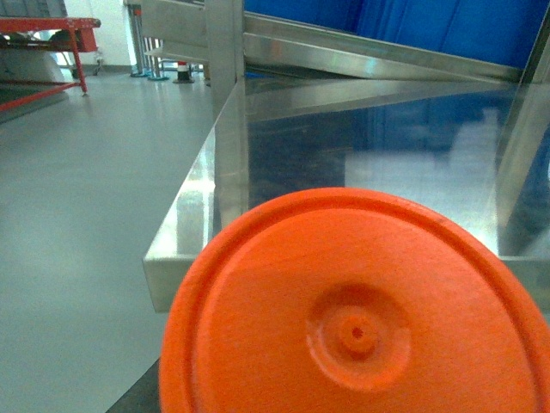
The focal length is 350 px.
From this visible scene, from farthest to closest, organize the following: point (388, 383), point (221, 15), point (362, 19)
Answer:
point (362, 19) → point (221, 15) → point (388, 383)

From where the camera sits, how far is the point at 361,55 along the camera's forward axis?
655mm

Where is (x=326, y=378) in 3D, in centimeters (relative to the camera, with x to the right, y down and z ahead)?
(0.8, 3.0, 6.4)

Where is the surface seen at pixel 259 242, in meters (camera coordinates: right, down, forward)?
(-0.005, 0.006, 0.078)

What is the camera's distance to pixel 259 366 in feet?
0.213

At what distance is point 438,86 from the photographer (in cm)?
63.4

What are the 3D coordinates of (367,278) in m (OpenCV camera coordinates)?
(0.018, 0.013, 0.071)

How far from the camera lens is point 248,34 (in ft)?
2.084

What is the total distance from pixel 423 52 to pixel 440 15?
93 millimetres

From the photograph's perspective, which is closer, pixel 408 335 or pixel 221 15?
pixel 408 335

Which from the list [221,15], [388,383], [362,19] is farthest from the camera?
[362,19]

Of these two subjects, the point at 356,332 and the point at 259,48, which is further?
the point at 259,48

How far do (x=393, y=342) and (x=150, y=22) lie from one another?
74.3 centimetres

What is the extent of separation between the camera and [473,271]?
0.239 feet

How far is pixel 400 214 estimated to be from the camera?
3.10 inches

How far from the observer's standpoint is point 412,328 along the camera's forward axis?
67 mm

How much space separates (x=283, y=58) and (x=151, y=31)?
0.829ft

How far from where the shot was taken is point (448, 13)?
700 mm

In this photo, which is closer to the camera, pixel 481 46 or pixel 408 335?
pixel 408 335

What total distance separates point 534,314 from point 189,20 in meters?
0.725

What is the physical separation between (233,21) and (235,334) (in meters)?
0.654

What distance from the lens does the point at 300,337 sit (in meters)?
0.068
